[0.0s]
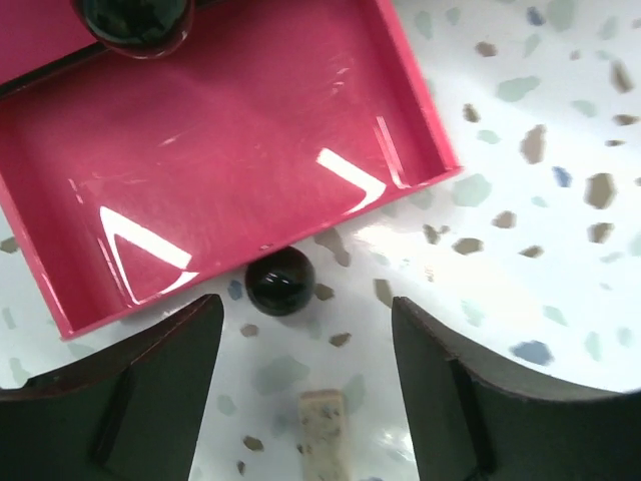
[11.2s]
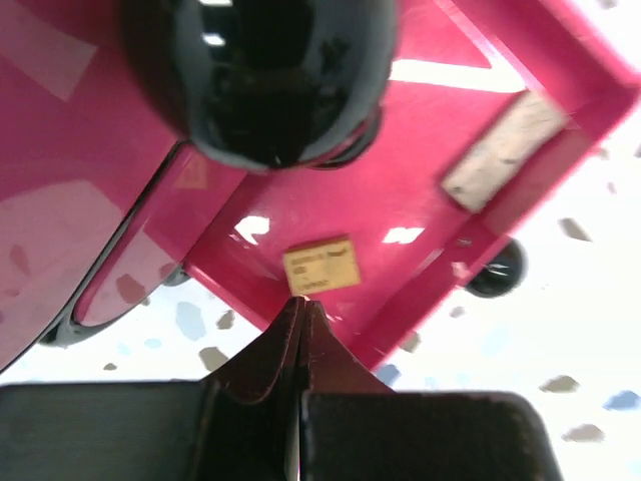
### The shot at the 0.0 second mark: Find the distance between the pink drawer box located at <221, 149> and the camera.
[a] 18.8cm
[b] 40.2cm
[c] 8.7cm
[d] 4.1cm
[a]

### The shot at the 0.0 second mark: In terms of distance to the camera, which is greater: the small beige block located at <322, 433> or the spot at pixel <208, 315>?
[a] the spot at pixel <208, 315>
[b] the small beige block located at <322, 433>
[b]

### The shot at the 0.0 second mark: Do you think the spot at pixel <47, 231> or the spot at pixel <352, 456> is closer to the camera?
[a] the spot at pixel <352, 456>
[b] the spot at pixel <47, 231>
[b]

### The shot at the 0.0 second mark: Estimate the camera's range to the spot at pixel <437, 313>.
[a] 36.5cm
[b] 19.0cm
[b]

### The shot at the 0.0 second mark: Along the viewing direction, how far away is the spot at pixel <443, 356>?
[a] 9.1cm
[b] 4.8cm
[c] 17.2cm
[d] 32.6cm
[a]

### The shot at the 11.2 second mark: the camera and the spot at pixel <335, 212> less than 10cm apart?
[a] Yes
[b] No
[b]

